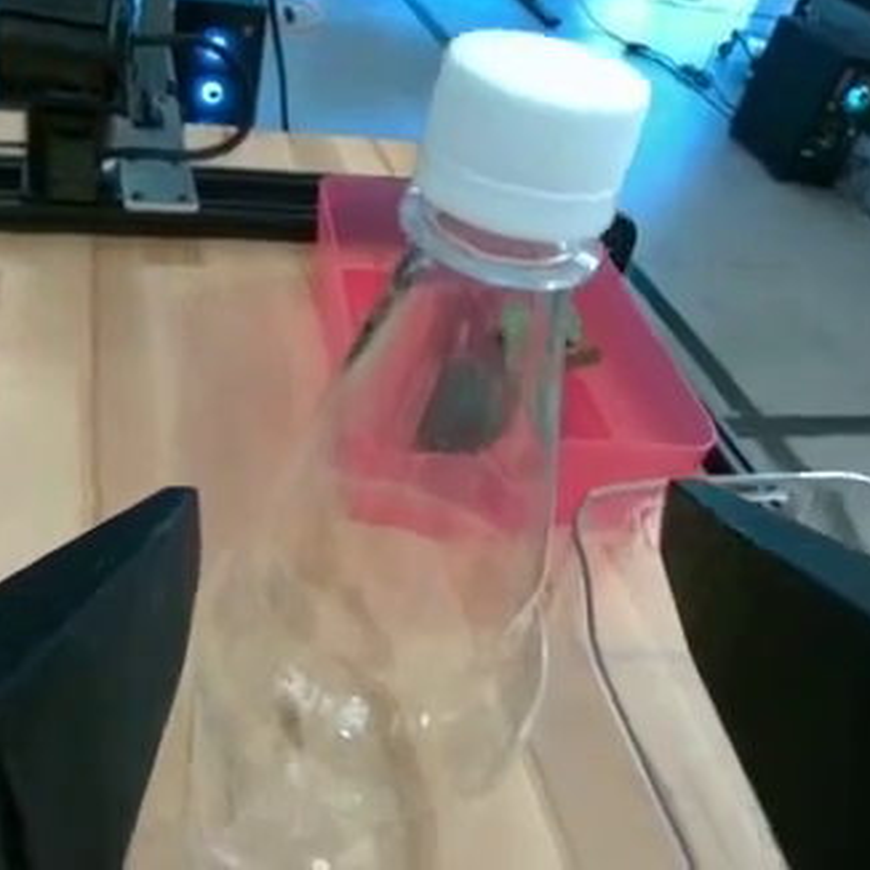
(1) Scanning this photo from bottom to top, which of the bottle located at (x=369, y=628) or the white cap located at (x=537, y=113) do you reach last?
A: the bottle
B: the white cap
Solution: B: the white cap
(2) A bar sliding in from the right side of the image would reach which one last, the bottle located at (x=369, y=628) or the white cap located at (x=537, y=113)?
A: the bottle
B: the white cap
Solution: A: the bottle
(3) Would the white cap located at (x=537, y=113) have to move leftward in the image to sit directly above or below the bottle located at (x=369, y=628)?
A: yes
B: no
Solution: A: yes
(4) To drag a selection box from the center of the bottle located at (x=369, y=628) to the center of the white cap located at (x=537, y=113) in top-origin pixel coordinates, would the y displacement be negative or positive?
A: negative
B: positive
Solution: A: negative
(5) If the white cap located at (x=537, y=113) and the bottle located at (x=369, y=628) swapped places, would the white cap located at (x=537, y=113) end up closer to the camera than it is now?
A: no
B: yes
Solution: A: no
